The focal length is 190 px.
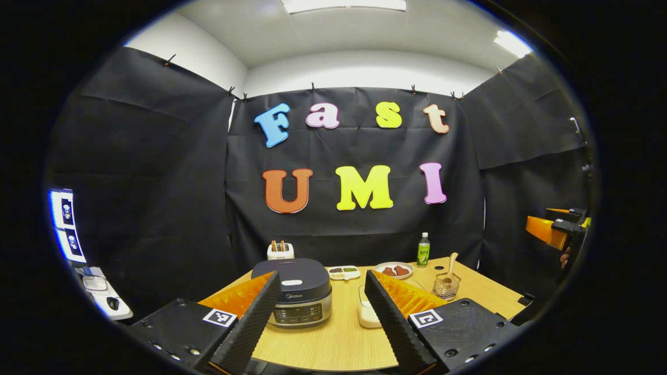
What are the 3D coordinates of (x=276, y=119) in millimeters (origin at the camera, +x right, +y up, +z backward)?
(-403, 562, -1178)

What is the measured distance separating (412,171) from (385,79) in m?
0.930

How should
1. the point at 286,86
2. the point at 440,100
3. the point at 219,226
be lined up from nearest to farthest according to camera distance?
the point at 219,226 → the point at 440,100 → the point at 286,86

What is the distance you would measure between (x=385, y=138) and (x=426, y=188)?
0.437 metres

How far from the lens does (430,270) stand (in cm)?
69.7

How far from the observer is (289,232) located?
1.019 m

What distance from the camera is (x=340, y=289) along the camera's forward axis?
24.28 inches

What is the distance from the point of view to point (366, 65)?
4.201 ft

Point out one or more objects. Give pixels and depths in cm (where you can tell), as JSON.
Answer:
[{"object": "table", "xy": [337, 344]}, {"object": "rice cooker", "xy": [297, 290], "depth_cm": 33.6}]

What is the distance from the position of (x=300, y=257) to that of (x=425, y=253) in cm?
70.1

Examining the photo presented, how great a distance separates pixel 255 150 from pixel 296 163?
0.317 metres

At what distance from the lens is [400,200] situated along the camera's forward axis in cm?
102.5

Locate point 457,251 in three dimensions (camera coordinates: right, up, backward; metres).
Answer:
(0.812, -0.464, -0.910)

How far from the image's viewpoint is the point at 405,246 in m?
0.968

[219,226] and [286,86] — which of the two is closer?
[219,226]

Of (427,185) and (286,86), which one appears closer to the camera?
(427,185)

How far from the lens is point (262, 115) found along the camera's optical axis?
1.179 m

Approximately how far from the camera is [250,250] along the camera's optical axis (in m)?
0.999
